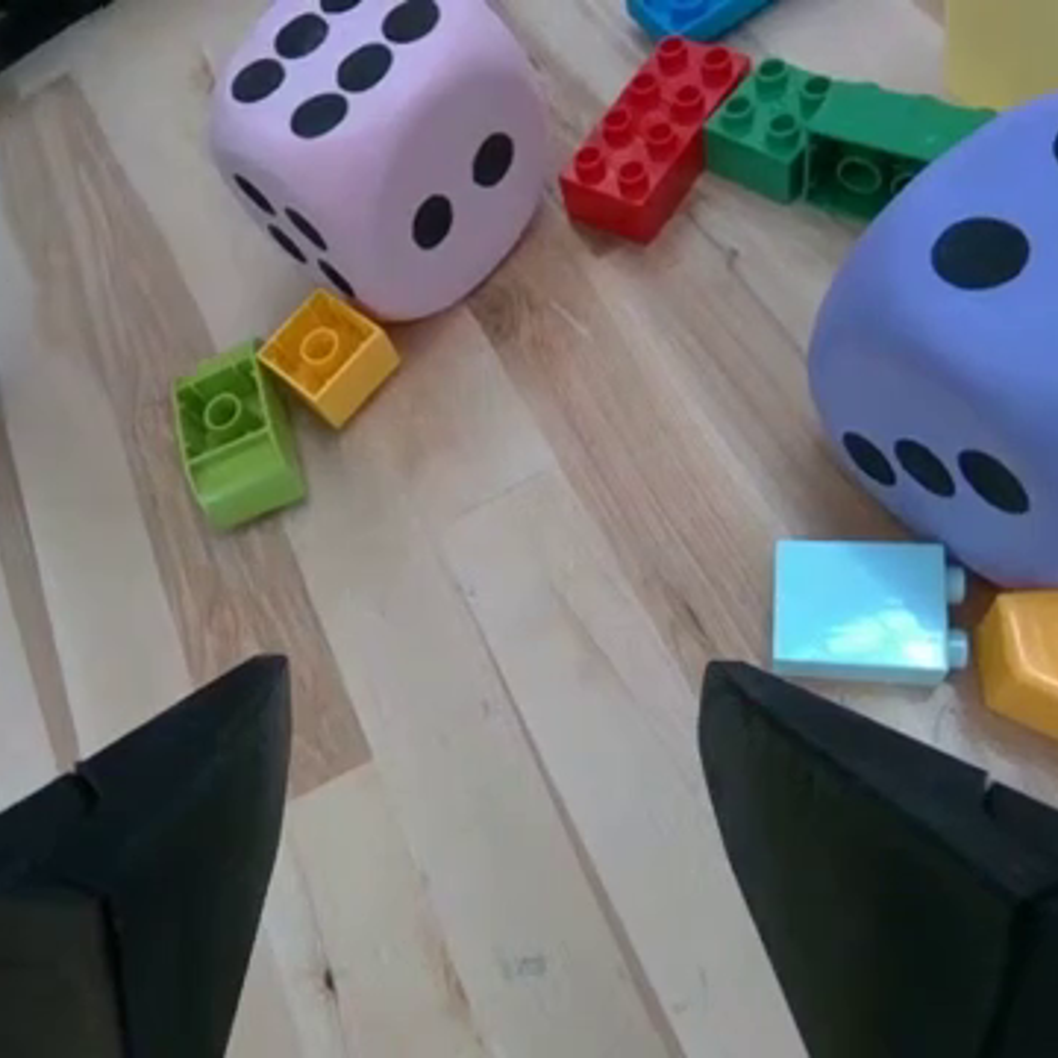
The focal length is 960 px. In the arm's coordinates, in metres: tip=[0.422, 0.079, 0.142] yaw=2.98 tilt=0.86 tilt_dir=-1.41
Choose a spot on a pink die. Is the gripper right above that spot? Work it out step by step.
Pink die: at (380, 113)
Where the gripper would land: (661, 855)
Gap right in the picture: about -0.046 m
Gap up in the picture: about 0.186 m
Picture right, in the arm's axes = (cos(yaw), sin(yaw)) = (cos(2.98), sin(2.98)) = (-0.987, 0.161)
Picture up, in the arm's axes = (-sin(yaw), cos(yaw)) = (-0.161, -0.987)
Move = gap right * picture right + gap up * picture up = -0.046 * (-0.987, 0.161) + 0.186 * (-0.161, -0.987) = (0.015, -0.191) m
Target = tip + move = (0.422, 0.079) + (0.015, -0.191) = (0.437, -0.112) m
Distance to move = sqrt(0.015^2 + (-0.191)^2) = 0.192 m
Lined up (within 0.02 m)? 0.192 >= 0.02, so no
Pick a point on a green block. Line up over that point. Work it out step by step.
Green block: at (227, 409)
Where the gripper would land: (661, 855)
Gap right in the picture: about -0.122 m
Gap up in the picture: about 0.142 m
Picture right, in the arm's axes = (cos(yaw), sin(yaw)) = (cos(2.98), sin(2.98)) = (-0.987, 0.161)
Picture up, in the arm's axes = (-sin(yaw), cos(yaw)) = (-0.161, -0.987)
Move = gap right * picture right + gap up * picture up = -0.122 * (-0.987, 0.161) + 0.142 * (-0.161, -0.987) = (0.098, -0.160) m
Target = tip + move = (0.422, 0.079) + (0.098, -0.160) = (0.520, -0.081) m
Distance to move = sqrt(0.098^2 + (-0.160)^2) = 0.188 m
Lined up before the move (within 0.02 m)? 0.188 >= 0.02, so no
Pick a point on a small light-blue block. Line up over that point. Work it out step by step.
Small light-blue block: at (868, 598)
Where the gripper would land: (661, 855)
Gap right in the picture: about 0.057 m
Gap up in the picture: about 0.056 m
Picture right, in the arm's axes = (cos(yaw), sin(yaw)) = (cos(2.98), sin(2.98)) = (-0.987, 0.161)
Picture up, in the arm's axes = (-sin(yaw), cos(yaw)) = (-0.161, -0.987)
Move = gap right * picture right + gap up * picture up = 0.057 * (-0.987, 0.161) + 0.056 * (-0.161, -0.987) = (-0.065, -0.046) m
Target = tip + move = (0.422, 0.079) + (-0.065, -0.046) = (0.357, 0.033) m
Distance to move = sqrt((-0.065)^2 + (-0.046)^2) = 0.080 m
Lined up before the move (within 0.02 m)? 0.080 >= 0.02, so no
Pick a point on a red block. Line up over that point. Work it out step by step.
Red block: at (633, 171)
Where the gripper would land: (661, 855)
Gap right in the picture: about 0.016 m (as if seen from straight overhead; perspective puts the point's pixel left of the landing spot)
Gap up in the picture: about 0.201 m
Picture right, in the arm's axes = (cos(yaw), sin(yaw)) = (cos(2.98), sin(2.98)) = (-0.987, 0.161)
Picture up, in the arm's axes = (-sin(yaw), cos(yaw)) = (-0.161, -0.987)
Move = gap right * picture right + gap up * picture up = 0.016 * (-0.987, 0.161) + 0.201 * (-0.161, -0.987) = (-0.048, -0.196) m
Target = tip + move = (0.422, 0.079) + (-0.048, -0.196) = (0.374, -0.117) m
Distance to move = sqrt((-0.048)^2 + (-0.196)^2) = 0.202 m
Lined up before the move (within 0.02 m)? 0.202 >= 0.02, so no
